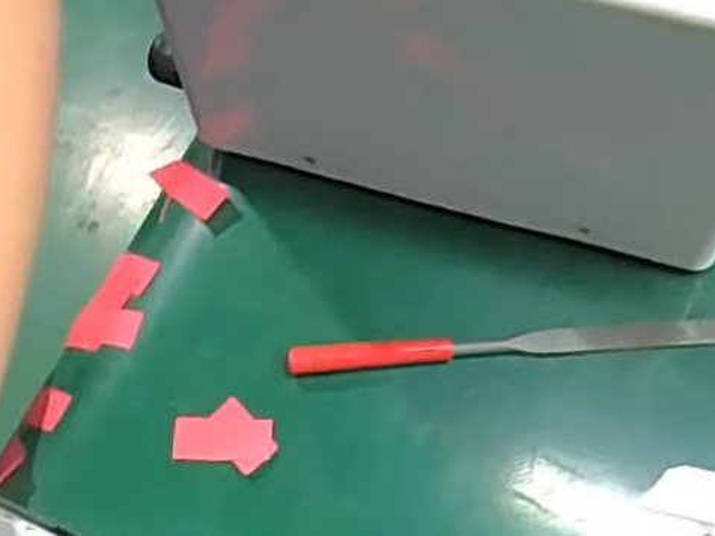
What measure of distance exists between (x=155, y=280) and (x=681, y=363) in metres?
0.205

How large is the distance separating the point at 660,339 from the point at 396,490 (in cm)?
11.4

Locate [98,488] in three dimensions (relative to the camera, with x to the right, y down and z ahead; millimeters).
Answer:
(-95, 81, 368)

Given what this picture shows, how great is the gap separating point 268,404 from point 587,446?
0.119 metres

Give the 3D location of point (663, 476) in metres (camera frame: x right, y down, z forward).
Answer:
(0.109, 0.075, 0.353)

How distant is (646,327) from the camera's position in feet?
1.224

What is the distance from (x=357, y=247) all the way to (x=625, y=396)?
4.57 inches

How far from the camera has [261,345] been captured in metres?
0.381

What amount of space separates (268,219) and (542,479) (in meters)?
0.148

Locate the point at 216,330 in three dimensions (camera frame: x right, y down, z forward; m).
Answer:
(-0.055, 0.024, 0.387)

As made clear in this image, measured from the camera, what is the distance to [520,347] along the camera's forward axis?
0.374 metres

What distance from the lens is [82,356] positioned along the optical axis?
39.2cm

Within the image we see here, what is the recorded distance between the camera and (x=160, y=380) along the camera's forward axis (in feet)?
1.248

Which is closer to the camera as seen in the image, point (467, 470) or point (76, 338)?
point (467, 470)

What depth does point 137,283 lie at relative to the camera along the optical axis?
400 millimetres

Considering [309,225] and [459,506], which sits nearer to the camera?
[459,506]

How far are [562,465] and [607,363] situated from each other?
43mm

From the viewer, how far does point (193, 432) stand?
0.370m

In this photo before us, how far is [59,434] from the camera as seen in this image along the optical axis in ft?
1.236

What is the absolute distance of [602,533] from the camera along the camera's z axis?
13.68 inches
